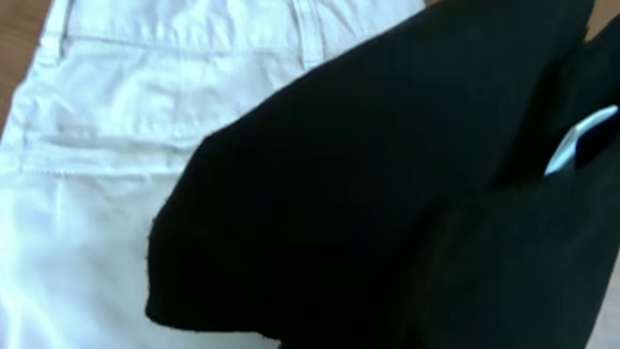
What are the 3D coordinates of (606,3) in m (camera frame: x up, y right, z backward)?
(0.125, 0.217, -0.352)

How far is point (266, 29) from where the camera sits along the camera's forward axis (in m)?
0.299

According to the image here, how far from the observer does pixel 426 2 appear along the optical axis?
0.377 m

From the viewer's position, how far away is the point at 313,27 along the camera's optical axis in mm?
298

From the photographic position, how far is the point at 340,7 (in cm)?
29.9

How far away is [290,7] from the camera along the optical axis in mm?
303

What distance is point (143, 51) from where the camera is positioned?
0.287 meters

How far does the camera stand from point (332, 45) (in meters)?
0.293

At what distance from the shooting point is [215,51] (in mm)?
295

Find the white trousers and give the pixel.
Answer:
(119, 122)
